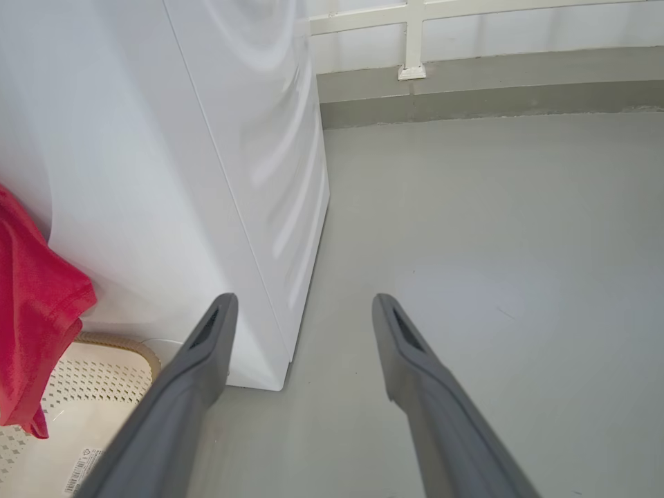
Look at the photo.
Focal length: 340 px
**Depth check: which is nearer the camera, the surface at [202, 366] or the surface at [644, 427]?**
Going with the surface at [202, 366].

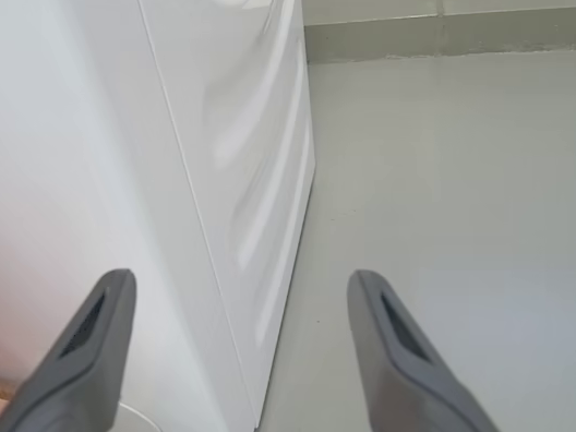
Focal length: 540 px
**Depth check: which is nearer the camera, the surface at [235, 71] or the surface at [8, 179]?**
Going with the surface at [8, 179].

